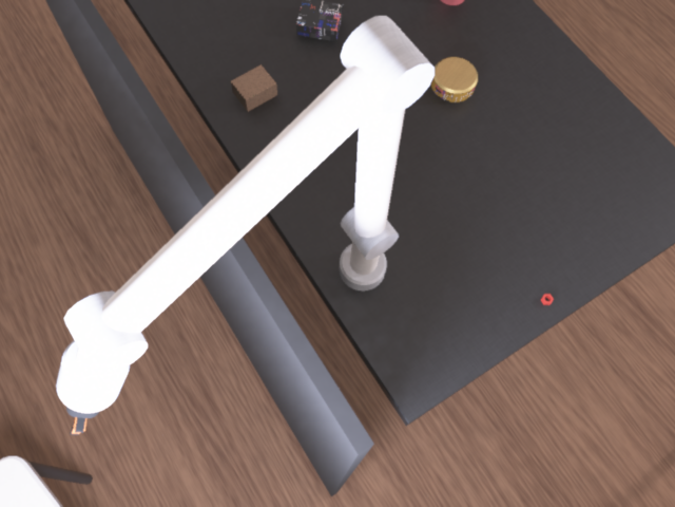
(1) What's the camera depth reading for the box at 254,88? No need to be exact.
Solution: 117 centimeters
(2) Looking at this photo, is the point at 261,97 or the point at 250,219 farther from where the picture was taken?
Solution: The point at 261,97
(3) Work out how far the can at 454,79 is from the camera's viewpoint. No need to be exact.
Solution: 119 centimeters
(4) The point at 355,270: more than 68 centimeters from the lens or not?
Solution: Yes
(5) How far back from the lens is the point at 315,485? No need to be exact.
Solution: 173 centimeters
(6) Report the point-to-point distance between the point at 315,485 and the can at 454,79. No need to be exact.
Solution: 114 centimeters
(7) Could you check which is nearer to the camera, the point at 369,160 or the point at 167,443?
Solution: The point at 369,160
